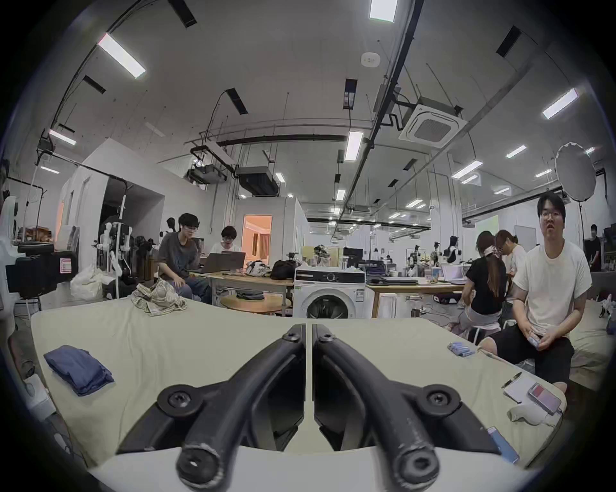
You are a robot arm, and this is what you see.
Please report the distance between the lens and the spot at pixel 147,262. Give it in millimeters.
Around 3383 millimeters.
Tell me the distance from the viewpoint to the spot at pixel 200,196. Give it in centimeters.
Depth: 542 centimeters.
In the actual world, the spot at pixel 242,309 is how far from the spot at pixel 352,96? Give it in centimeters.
Straight line: 544 centimeters.
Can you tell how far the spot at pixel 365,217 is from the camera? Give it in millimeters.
8520 millimeters from the camera.
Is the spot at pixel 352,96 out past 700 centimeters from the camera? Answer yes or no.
no
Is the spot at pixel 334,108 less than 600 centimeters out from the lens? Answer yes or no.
yes
